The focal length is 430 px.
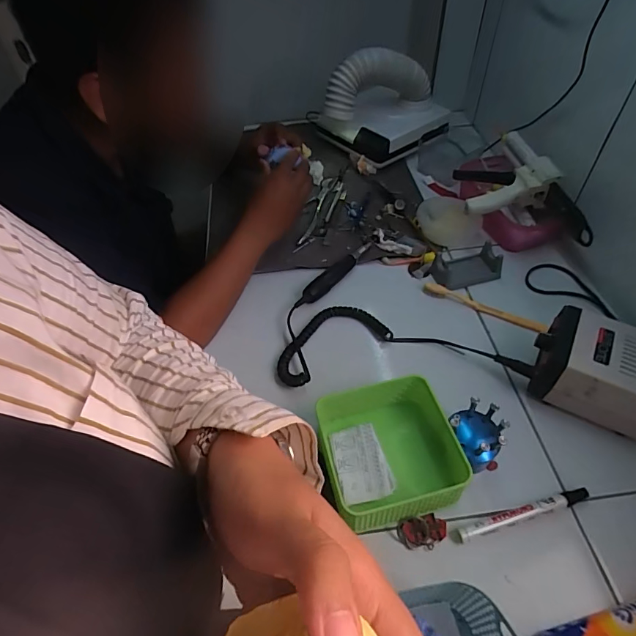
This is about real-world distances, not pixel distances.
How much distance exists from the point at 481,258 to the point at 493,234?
0.048m

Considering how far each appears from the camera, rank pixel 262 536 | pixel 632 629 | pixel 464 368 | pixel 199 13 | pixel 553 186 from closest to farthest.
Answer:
pixel 262 536, pixel 632 629, pixel 464 368, pixel 553 186, pixel 199 13

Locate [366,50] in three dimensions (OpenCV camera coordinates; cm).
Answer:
(8.6, -47.0, 74.9)

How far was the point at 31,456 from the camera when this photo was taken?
0.494 feet

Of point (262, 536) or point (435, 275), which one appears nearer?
point (262, 536)

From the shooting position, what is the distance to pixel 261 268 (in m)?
0.696

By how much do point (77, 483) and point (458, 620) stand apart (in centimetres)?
37.4

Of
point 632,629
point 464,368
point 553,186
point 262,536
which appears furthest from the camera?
point 553,186

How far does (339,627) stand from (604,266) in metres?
0.671

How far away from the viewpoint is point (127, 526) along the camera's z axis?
0.548ft

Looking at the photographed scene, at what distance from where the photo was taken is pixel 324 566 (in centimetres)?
13.0

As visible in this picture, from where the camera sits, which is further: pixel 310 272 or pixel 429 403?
pixel 310 272

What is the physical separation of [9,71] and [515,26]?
1.235 meters

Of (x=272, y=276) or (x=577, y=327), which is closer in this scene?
(x=577, y=327)

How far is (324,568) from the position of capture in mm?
130

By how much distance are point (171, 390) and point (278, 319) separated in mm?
380

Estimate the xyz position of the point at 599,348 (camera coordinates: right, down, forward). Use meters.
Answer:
(0.307, 0.033, 0.463)

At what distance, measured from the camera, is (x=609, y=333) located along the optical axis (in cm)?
47.6

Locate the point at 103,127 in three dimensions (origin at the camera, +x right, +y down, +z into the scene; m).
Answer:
(-0.271, -0.240, 0.537)

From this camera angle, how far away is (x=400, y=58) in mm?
767

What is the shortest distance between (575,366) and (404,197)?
0.431 meters

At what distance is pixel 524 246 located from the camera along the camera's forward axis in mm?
673

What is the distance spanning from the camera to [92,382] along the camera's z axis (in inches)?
7.31
